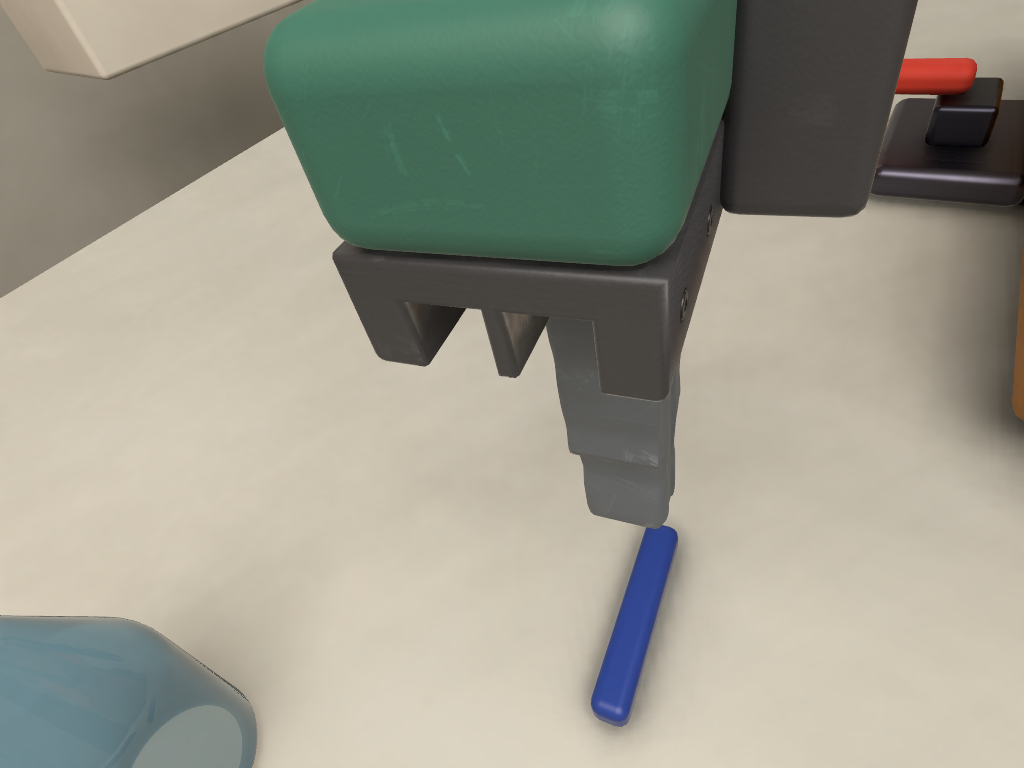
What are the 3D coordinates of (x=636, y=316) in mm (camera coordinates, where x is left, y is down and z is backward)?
(-15, -8, -70)

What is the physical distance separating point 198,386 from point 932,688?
0.47 metres

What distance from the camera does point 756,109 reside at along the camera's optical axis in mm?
86

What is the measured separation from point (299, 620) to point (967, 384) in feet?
1.22

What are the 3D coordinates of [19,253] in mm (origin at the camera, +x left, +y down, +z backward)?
(1192, -316, -1458)

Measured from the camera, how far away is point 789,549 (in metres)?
0.28

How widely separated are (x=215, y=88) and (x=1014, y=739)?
2.10 m

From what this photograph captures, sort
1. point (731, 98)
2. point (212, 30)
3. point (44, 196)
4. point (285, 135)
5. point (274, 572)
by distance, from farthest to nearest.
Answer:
1. point (44, 196)
2. point (212, 30)
3. point (285, 135)
4. point (274, 572)
5. point (731, 98)

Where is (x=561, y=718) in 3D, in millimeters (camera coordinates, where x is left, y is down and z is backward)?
(-20, 137, -247)

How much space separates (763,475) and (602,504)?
161mm

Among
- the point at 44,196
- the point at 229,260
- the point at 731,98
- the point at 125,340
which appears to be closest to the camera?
the point at 731,98

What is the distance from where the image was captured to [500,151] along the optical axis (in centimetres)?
6.1

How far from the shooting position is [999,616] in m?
0.24

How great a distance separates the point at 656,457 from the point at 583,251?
0.322 feet

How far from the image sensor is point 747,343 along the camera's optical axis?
0.38 meters

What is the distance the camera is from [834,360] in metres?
0.36

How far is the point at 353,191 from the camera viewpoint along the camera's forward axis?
0.07 meters

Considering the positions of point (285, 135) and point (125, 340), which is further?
point (285, 135)

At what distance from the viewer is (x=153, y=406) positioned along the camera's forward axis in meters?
0.45

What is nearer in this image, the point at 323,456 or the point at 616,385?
the point at 616,385

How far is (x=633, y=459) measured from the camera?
15.7 centimetres

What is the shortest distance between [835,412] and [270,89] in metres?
0.34

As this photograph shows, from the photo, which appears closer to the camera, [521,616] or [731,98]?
[731,98]
